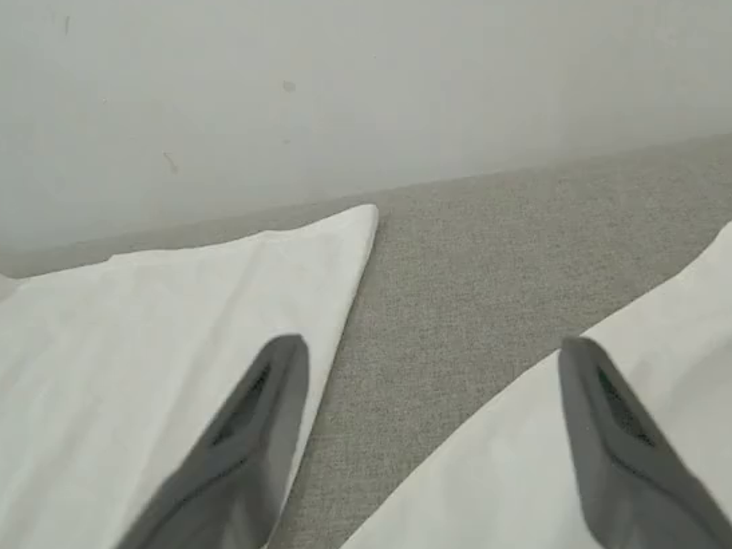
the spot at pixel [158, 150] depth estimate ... 59.5 centimetres
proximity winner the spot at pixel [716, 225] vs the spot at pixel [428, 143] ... the spot at pixel [716, 225]
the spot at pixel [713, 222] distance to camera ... 33.3 centimetres
